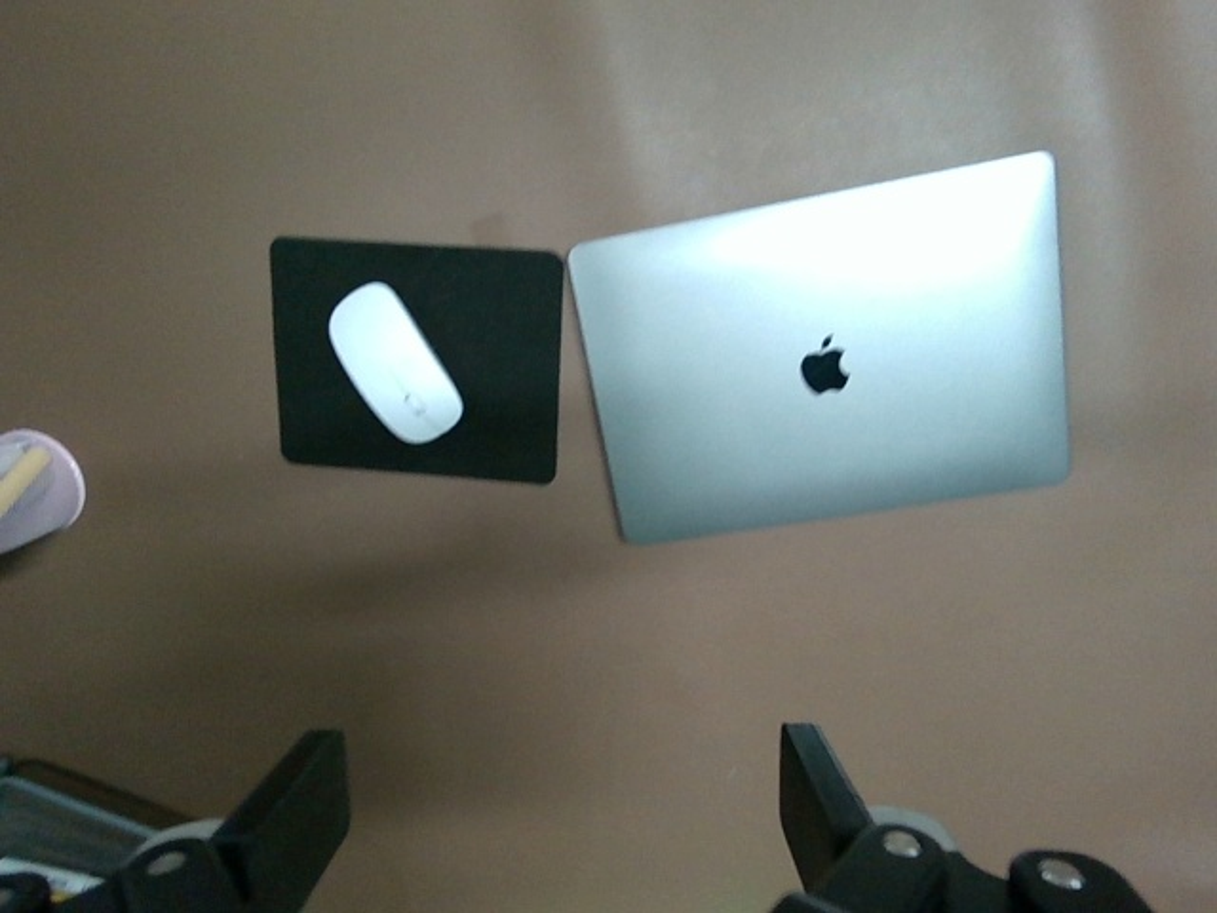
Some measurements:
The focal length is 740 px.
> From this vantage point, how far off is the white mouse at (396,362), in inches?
Around 19.5 inches
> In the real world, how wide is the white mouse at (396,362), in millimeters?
Around 56 millimeters
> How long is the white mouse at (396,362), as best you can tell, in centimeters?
Around 11.2 centimeters
